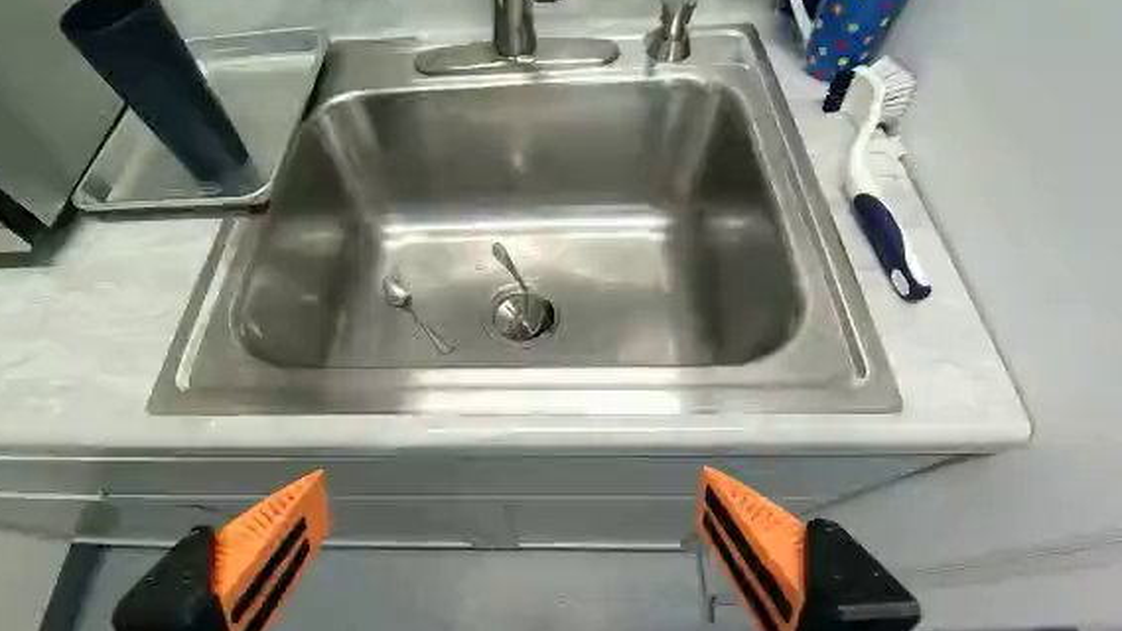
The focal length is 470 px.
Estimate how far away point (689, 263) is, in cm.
67.2
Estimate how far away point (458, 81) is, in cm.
59.5
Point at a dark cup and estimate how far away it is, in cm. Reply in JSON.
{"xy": [121, 28], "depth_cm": 38.8}
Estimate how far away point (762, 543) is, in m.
0.134
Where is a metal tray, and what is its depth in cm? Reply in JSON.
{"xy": [261, 73], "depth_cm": 63.3}
